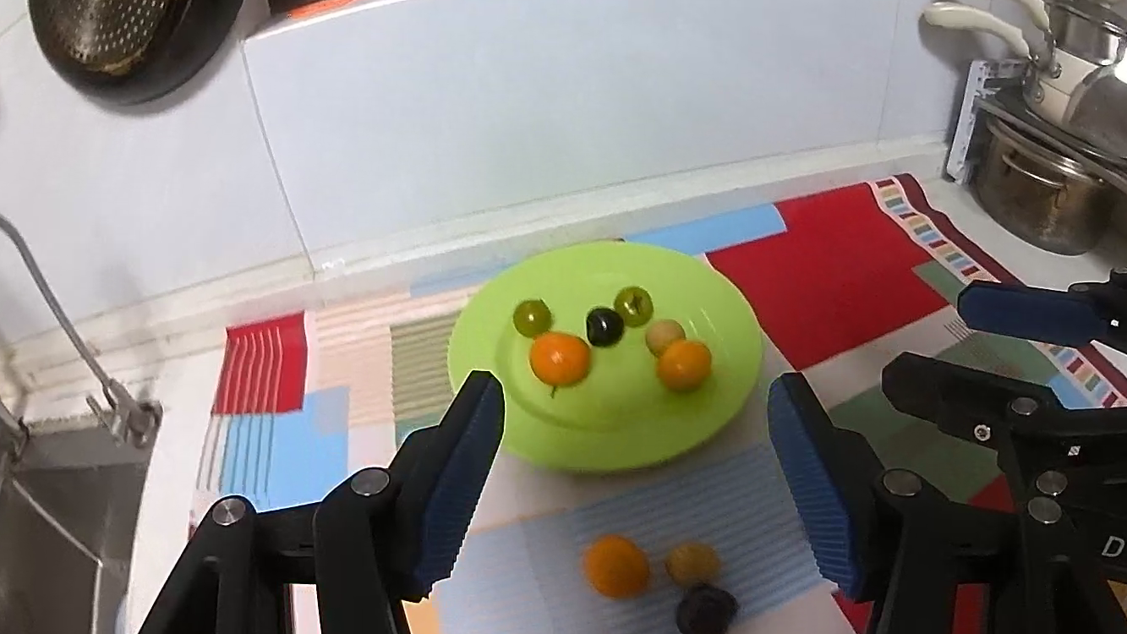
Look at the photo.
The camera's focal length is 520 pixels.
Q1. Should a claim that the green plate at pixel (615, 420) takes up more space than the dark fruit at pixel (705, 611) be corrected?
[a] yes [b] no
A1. b

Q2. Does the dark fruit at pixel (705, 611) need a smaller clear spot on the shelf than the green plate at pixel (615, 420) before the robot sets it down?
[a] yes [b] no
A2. a

